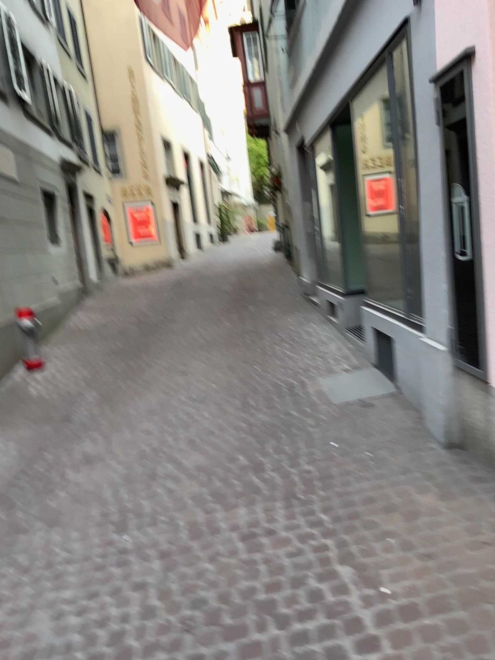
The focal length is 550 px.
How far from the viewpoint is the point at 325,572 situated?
91.9 inches

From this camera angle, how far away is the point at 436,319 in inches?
123

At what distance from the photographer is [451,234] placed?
113 inches

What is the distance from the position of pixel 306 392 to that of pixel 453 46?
9.06 ft

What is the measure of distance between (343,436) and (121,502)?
57.9 inches

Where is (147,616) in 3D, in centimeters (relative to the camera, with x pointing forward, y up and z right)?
(230, -121, -43)

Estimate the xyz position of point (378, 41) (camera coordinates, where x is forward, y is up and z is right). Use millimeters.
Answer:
(3754, 1964, 894)

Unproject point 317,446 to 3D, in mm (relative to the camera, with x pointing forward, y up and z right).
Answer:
(3549, -764, 444)

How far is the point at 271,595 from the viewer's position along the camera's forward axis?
89.1 inches

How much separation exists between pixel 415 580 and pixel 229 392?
9.47ft

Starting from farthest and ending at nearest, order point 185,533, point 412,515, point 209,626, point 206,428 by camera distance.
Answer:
1. point 206,428
2. point 185,533
3. point 412,515
4. point 209,626

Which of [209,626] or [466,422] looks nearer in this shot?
[209,626]

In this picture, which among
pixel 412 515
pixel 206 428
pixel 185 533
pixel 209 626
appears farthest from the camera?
pixel 206 428

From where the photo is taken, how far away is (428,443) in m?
3.29

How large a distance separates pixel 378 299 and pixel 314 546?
9.38 feet

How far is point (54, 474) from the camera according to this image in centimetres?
391

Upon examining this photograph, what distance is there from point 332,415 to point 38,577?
2169 mm

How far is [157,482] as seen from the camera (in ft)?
11.4

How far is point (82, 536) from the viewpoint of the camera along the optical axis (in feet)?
9.99

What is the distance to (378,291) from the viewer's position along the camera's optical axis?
493 cm

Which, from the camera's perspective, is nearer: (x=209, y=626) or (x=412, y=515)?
(x=209, y=626)

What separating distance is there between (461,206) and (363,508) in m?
1.59
